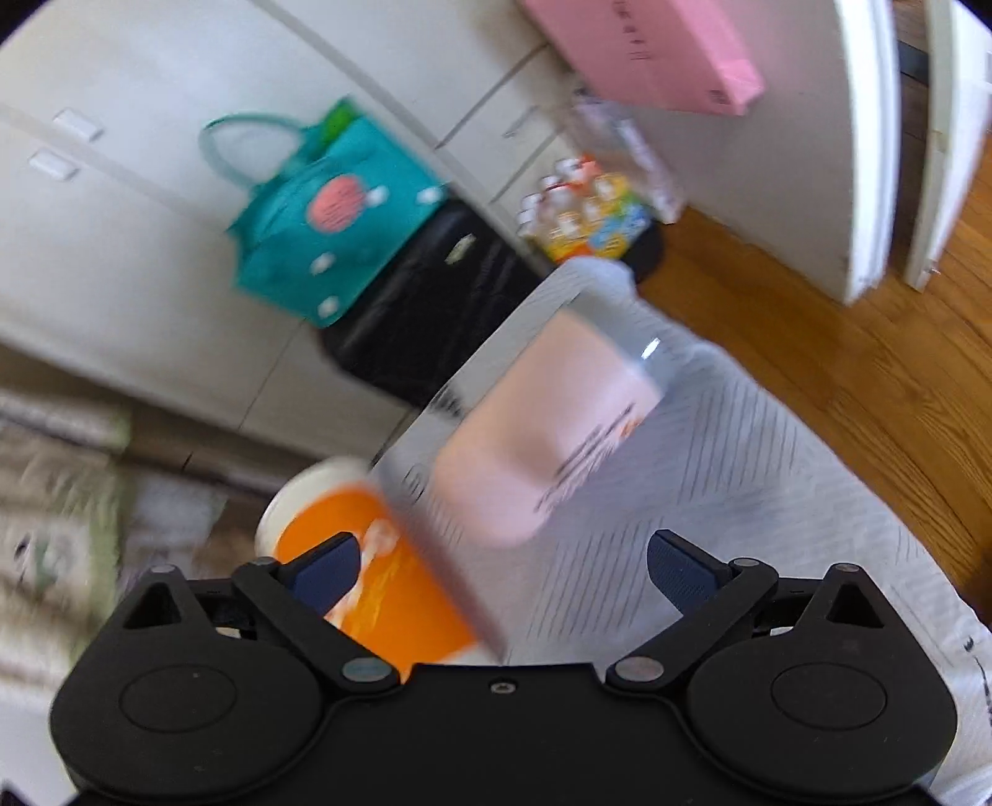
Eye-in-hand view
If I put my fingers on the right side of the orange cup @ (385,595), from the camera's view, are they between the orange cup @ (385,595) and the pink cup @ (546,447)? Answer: yes
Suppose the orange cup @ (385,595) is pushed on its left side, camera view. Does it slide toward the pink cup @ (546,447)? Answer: yes
